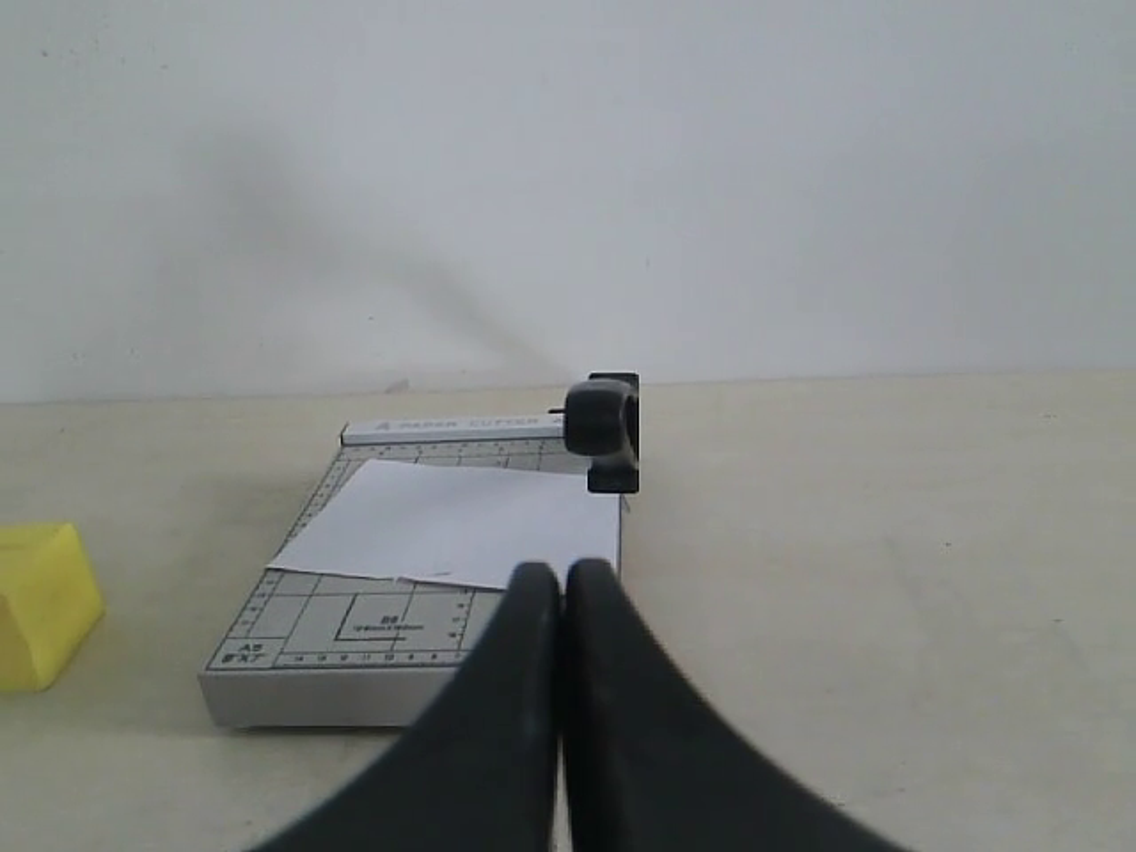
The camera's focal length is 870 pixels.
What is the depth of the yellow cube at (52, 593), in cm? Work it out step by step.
True size ≈ 8.0 cm
Endpoints: (52, 524), (52, 682)
Size in pixels = 682 − 524 = 158 px
Depth = focal length × true size / size in pixels = 870 × 8.0 / 158 = 44.1 cm
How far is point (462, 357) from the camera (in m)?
0.727
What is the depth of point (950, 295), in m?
0.661
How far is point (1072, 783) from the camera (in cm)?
34.4
